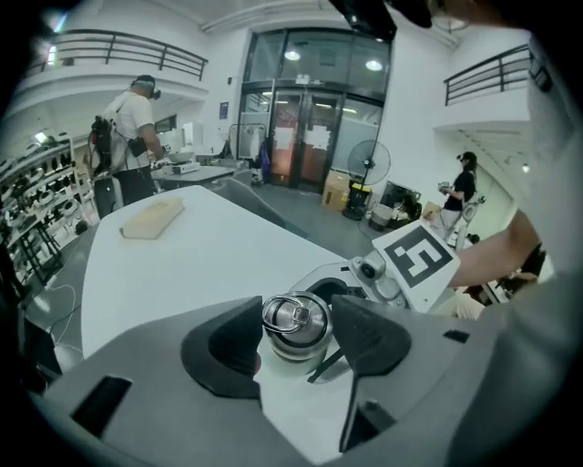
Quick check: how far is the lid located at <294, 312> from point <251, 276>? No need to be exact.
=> 20 centimetres.
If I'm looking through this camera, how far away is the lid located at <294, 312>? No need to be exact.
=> 8 centimetres.
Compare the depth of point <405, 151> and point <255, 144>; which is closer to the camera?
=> Point <405, 151>.
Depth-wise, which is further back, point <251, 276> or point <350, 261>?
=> Point <251, 276>.
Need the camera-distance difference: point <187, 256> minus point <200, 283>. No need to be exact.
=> 4 centimetres.
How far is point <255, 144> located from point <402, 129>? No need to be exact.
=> 314 centimetres.
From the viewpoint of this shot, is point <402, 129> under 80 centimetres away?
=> No.
